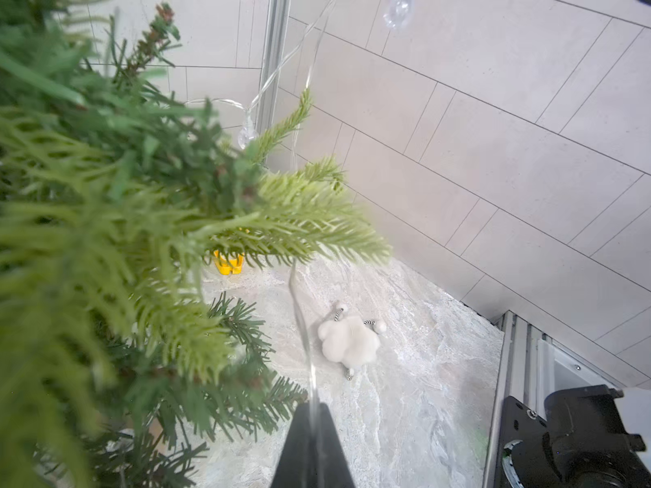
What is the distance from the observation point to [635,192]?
436 millimetres

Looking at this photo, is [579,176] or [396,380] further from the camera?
[579,176]

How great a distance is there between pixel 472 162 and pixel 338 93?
0.317m

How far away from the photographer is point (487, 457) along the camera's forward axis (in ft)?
1.201

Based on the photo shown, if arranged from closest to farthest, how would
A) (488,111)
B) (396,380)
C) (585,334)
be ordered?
(396,380)
(488,111)
(585,334)

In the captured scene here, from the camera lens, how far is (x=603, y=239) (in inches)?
18.71

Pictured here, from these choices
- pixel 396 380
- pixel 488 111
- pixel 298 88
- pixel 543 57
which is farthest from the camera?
pixel 298 88

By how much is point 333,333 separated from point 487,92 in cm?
46.2

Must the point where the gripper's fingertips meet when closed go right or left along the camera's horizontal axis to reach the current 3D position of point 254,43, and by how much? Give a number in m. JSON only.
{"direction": "left", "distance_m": 0.149}

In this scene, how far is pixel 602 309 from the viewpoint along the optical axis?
0.513 meters

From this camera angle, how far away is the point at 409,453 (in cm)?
33.9

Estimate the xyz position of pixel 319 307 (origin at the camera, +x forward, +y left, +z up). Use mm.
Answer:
(456, 12, -101)

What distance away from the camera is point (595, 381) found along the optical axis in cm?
51.5

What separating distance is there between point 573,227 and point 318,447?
0.605 meters

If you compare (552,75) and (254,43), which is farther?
(254,43)

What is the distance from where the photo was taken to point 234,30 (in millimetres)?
541

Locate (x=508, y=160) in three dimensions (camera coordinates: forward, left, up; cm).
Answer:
(50.8, -32.4, 13.9)

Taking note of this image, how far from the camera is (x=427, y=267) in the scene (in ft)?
2.196

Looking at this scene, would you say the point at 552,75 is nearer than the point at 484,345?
Yes

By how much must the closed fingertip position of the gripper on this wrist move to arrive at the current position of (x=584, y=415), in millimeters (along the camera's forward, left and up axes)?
(193, -270, -110)

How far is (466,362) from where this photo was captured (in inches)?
18.56

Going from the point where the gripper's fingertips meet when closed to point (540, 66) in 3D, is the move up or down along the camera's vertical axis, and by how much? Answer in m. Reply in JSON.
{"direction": "up", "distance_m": 0.308}

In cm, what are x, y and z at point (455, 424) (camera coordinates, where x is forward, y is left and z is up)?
(38.6, -18.5, -24.1)

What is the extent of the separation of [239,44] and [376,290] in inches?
21.35

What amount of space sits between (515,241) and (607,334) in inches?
8.80

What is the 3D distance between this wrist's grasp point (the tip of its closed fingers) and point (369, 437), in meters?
0.305

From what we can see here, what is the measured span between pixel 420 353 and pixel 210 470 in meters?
0.338
